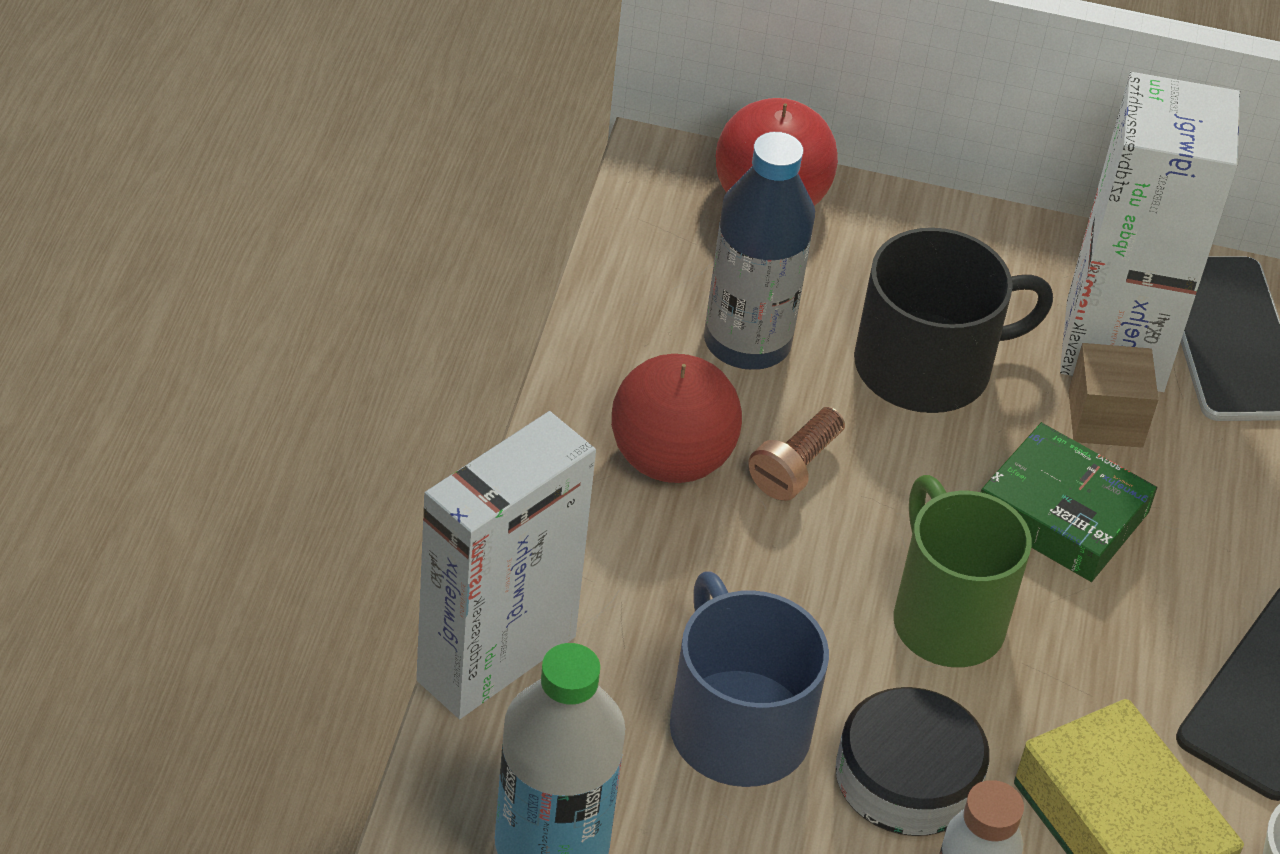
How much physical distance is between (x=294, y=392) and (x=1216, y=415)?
1140mm

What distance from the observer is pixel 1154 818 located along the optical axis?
157.6cm

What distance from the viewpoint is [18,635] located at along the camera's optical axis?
2.506 m

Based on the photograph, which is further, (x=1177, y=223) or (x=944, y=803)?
(x=1177, y=223)

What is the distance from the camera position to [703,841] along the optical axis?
62.55 inches

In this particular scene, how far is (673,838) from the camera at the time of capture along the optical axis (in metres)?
1.588

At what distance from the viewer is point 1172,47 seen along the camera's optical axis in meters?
1.890

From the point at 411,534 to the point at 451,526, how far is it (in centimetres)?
110.9

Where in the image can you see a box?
[1153,219]

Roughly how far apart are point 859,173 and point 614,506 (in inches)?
14.30

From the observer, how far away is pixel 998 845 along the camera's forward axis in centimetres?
148.9

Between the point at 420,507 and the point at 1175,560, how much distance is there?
1.037m

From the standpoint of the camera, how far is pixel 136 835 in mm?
2375

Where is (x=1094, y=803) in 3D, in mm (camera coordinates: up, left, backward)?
(-211, -254, -1580)

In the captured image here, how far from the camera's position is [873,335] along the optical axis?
1.810 meters

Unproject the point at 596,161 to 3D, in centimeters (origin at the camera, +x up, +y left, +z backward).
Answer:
(28.1, 4.6, -299.1)

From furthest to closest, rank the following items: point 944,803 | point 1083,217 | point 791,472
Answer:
point 1083,217 → point 791,472 → point 944,803

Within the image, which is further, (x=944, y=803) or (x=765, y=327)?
(x=765, y=327)

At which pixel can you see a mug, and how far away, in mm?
(940, 294), 1869 mm
